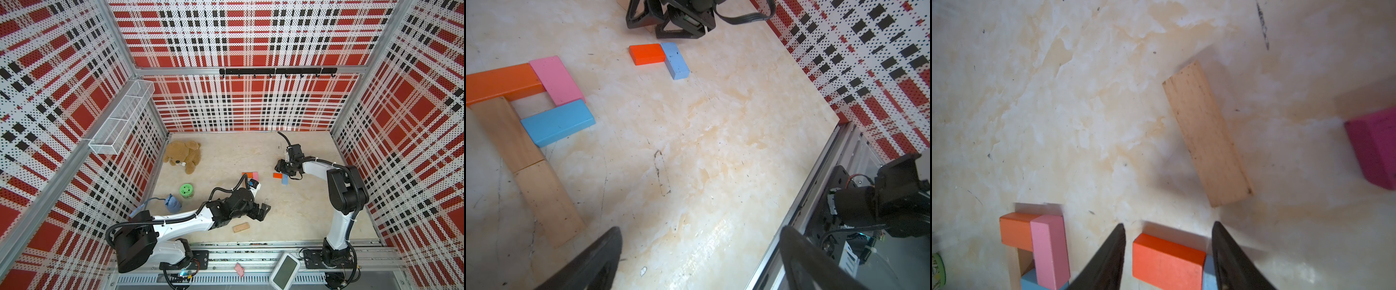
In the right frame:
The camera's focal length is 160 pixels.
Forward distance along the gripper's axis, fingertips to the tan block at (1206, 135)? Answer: About 0.8 inches.
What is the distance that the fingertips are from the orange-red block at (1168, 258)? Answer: About 0.9 inches.
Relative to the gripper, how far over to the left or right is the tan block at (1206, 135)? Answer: Right 0.9 inches.
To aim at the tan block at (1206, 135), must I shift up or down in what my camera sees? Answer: Up.
